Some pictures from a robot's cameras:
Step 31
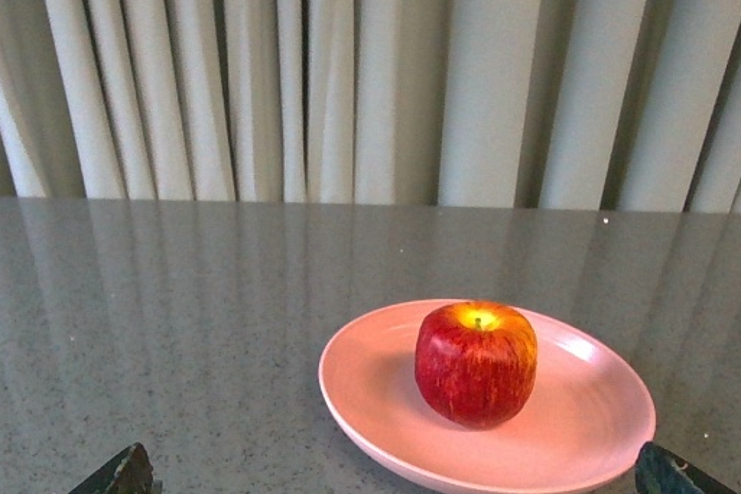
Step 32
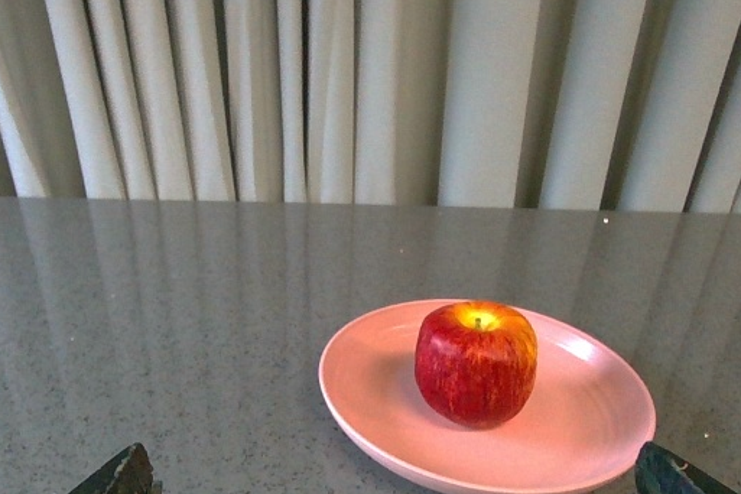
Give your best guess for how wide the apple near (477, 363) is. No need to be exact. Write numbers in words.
seven centimetres

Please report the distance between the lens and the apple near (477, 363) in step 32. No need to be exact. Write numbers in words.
thirty centimetres

